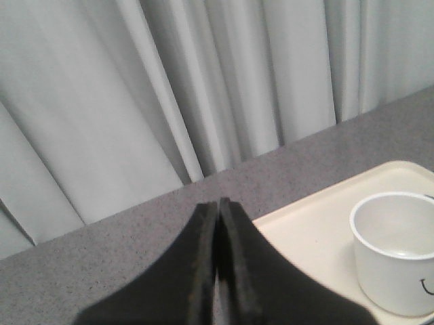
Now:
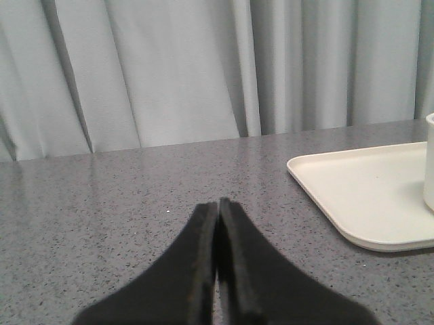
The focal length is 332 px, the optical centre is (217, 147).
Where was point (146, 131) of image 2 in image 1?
[85, 207]
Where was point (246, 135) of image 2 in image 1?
[189, 182]
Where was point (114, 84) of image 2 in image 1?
[37, 177]
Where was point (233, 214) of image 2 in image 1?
on the gripper
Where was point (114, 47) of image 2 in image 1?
[25, 142]
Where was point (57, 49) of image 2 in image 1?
out of view
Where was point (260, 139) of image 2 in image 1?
[203, 185]
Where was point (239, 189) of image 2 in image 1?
hidden
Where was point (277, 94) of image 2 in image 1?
[209, 134]
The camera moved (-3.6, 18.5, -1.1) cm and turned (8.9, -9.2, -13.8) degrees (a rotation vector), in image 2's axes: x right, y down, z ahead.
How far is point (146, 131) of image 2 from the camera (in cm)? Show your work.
In image 1: (85, 207)
Lens distortion: small
Without the rotation = (85, 207) rotated by (-8.9, 9.2, 13.8) degrees = (124, 230)
Shift in y = 230 - 131 = 99 px
Pixels from centre = 230 - 147 = 83 px
Depth = (focal length · move down - pixels from centre · move ahead) / shift = (332 · 18.5 - 83 · (-1.1)) / 99 = (6142 - (-91.3)) / 99 = 6233.3 / 99 = 63.0 cm
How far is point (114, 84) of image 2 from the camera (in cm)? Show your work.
In image 1: (37, 177)
Lens distortion: small
Without the rotation = (37, 177) rotated by (-8.9, 9.2, 13.8) degrees = (91, 190)
Shift in y = 190 - 84 = 106 px
Pixels from centre = 190 - 147 = 43 px
Depth = (focal length · move down - pixels from centre · move ahead) / shift = (332 · 18.5 - 43 · (-1.1)) / 106 = (6142 - (-47.3)) / 106 = 6189.3 / 106 = 58.4 cm
